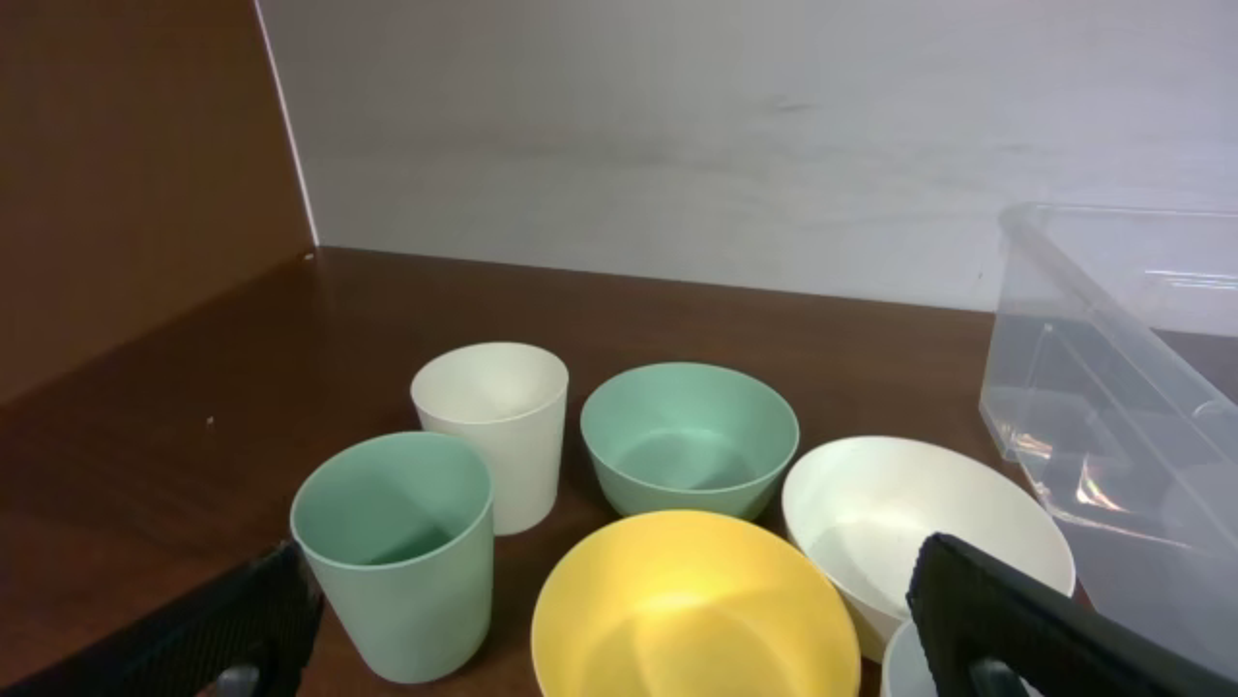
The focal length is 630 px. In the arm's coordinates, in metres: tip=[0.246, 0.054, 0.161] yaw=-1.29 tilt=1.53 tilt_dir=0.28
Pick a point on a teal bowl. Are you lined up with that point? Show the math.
Teal bowl: at (689, 428)
Spot straight below the gripper: below the image
Error right in the image ≈ 0.044 m
Error up in the image ≈ 0.267 m
Image right, in the arm's axes = (cos(yaw), sin(yaw)) = (cos(-1.29), sin(-1.29)) = (0.277, -0.961)
Image up, in the arm's axes = (-sin(yaw), cos(yaw)) = (0.961, 0.277)
Move = error right × image right + error up × image up = 0.044 × (0.277, -0.961) + 0.267 × (0.961, 0.277) = (0.269, 0.032) m
Target = tip + move = (0.246, 0.054) + (0.269, 0.032) = (0.515, 0.086) m
Length of the move = √(0.269² + 0.032²) = 0.271 m
Lined up (within 0.02 m)? 0.271 ≥ 0.02, so no
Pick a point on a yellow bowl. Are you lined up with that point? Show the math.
Yellow bowl: at (689, 610)
Spot straight below the gripper: below the image
Error right in the image ≈ 0.031 m
Error up in the image ≈ 0.127 m
Image right, in the arm's axes = (cos(yaw), sin(yaw)) = (cos(-1.29), sin(-1.29)) = (0.277, -0.961)
Image up, in the arm's axes = (-sin(yaw), cos(yaw)) = (0.961, 0.277)
Move = error right × image right + error up × image up = 0.031 × (0.277, -0.961) + 0.127 × (0.961, 0.277) = (0.131, 0.005) m
Target = tip + move = (0.246, 0.054) + (0.131, 0.005) = (0.377, 0.059) m
Length of the move = √(0.131² + 0.005²) = 0.131 m
Lined up (within 0.02 m)? 0.131 ≥ 0.02, so no
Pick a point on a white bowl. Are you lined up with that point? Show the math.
White bowl: at (879, 492)
Spot straight below the gripper: below the image
Error right in the image ≈ 0.141 m
Error up in the image ≈ 0.196 m
Image right, in the arm's axes = (cos(yaw), sin(yaw)) = (cos(-1.29), sin(-1.29)) = (0.277, -0.961)
Image up, in the arm's axes = (-sin(yaw), cos(yaw)) = (0.961, 0.277)
Move = error right × image right + error up × image up = 0.141 × (0.277, -0.961) + 0.196 × (0.961, 0.277) = (0.227, -0.081) m
Target = tip + move = (0.246, 0.054) + (0.227, -0.081) = (0.473, -0.027) m
Length of the move = √(0.227² + (-0.081)²) = 0.241 m
Lined up (within 0.02 m)? 0.241 ≥ 0.02, so no
